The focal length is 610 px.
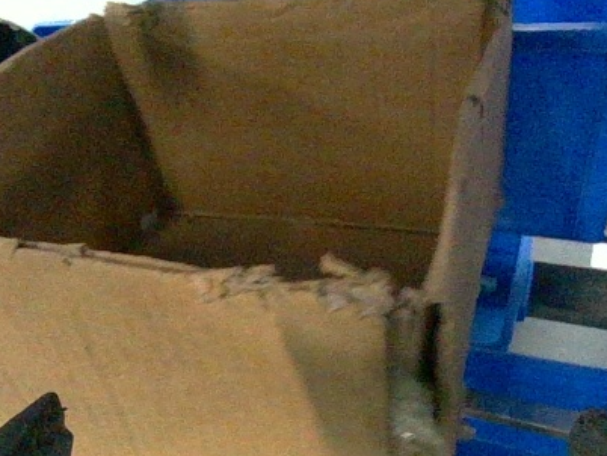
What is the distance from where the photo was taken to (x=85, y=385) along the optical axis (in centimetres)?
23.2

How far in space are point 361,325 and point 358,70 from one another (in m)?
0.319

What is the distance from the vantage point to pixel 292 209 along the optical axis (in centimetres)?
54.7

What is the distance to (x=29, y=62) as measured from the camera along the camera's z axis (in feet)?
1.424

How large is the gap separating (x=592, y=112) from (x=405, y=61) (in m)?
0.143

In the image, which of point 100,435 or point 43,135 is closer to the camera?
point 100,435

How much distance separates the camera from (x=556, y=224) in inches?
20.60

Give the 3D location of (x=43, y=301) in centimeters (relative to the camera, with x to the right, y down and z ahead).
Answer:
(-9.4, 2.6, 21.1)

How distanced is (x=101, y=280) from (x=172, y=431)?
75 mm

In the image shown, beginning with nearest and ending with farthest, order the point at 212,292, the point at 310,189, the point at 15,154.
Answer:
the point at 212,292, the point at 15,154, the point at 310,189

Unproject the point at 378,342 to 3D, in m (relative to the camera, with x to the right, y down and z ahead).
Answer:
(0.021, 0.032, 0.172)

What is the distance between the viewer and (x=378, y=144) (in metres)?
0.483

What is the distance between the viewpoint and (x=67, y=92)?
1.534 feet

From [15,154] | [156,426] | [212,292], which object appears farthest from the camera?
[15,154]

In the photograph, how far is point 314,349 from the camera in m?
0.180

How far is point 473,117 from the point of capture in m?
0.245

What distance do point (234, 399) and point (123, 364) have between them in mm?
44

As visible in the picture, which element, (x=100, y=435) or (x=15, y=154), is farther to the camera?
(x=15, y=154)

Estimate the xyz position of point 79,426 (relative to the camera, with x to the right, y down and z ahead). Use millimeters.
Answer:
(-98, 87, 253)

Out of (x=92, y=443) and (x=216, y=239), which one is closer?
(x=92, y=443)

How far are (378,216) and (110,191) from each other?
22.9cm

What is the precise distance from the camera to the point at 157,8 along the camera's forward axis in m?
0.478

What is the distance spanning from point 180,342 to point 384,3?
309 mm
